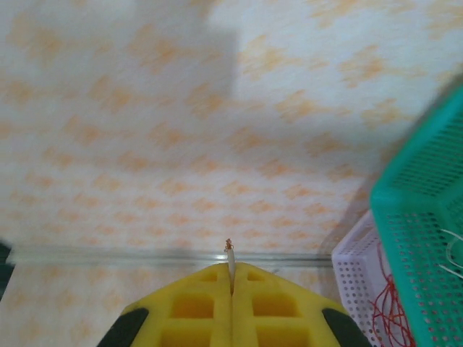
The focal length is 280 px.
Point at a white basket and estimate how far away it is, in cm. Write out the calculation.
Pixel: (360, 280)
Endpoints: (338, 284), (383, 278)
Size in pixels = sqrt((383 - 338)^2 + (284 - 278)^2) = 45 px
Actual size ≈ 10.0 cm
Depth = focal length * actual size / size in pixels = 280 * 10.0 / 45 = 62.2 cm
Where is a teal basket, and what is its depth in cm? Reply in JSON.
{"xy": [417, 195], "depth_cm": 47.4}
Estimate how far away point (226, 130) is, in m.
0.418
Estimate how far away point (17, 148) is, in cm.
44.4
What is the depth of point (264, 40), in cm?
30.5
